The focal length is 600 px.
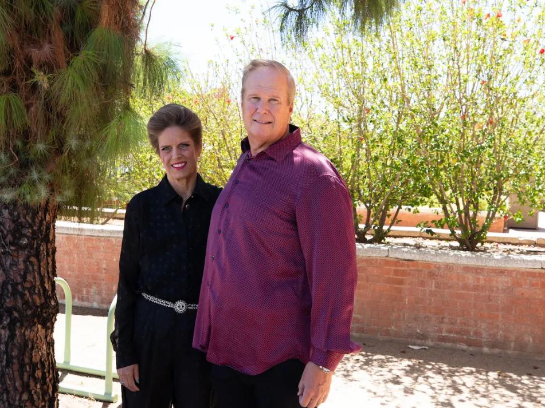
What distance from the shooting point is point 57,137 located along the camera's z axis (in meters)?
3.10

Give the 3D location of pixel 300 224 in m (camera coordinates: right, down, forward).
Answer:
(0.09, 0.07, 2.06)

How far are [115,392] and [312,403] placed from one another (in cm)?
304

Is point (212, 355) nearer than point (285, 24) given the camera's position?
Yes

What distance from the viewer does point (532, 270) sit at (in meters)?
5.82

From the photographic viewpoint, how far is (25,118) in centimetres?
296

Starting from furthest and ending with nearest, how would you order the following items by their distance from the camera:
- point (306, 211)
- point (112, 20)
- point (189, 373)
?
point (112, 20) > point (189, 373) > point (306, 211)

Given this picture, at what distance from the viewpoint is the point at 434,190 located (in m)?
7.26

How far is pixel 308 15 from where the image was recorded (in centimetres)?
401

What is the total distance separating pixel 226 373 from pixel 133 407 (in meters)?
0.63

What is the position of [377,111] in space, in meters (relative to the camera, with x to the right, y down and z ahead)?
(1.21, -1.07, 6.99)

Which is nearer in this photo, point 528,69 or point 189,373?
point 189,373

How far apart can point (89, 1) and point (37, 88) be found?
516mm

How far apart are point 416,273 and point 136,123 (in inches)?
155

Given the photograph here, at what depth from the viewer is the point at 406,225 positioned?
12.6 meters

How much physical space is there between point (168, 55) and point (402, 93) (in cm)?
419

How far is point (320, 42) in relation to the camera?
7.32 meters

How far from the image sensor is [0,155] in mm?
3018

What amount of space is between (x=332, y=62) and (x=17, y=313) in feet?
16.9

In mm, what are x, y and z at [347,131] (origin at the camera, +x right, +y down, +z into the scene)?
(914, -880, 7357)

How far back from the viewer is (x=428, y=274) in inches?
240

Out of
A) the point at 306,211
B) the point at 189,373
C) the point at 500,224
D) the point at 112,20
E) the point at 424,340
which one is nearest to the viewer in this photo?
the point at 306,211
